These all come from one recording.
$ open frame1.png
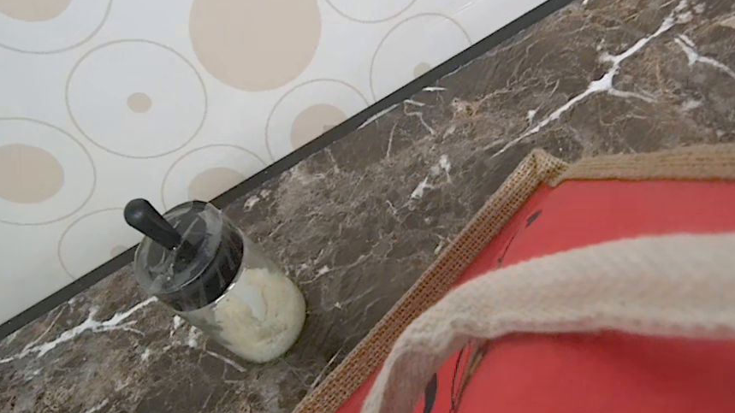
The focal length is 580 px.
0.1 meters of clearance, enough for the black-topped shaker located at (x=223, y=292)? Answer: Yes
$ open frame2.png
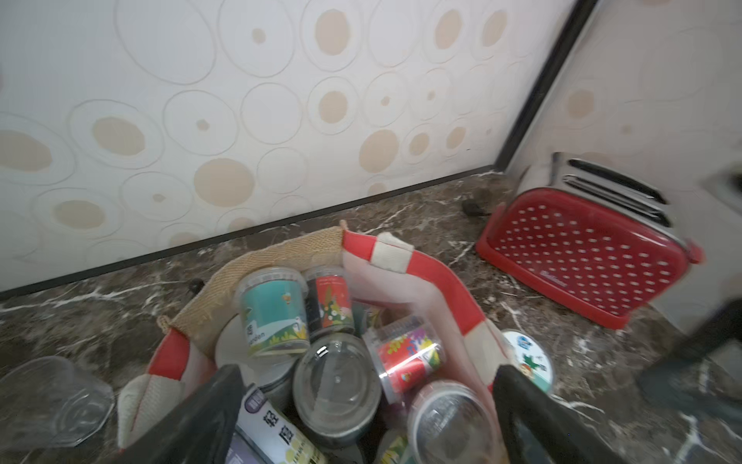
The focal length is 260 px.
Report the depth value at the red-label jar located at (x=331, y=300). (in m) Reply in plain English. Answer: Approximately 0.278 meters.
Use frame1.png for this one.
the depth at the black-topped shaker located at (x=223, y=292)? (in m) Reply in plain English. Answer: It's roughly 0.354 meters from the lens.
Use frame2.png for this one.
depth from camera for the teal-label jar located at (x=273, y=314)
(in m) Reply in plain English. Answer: About 0.223 meters from the camera.
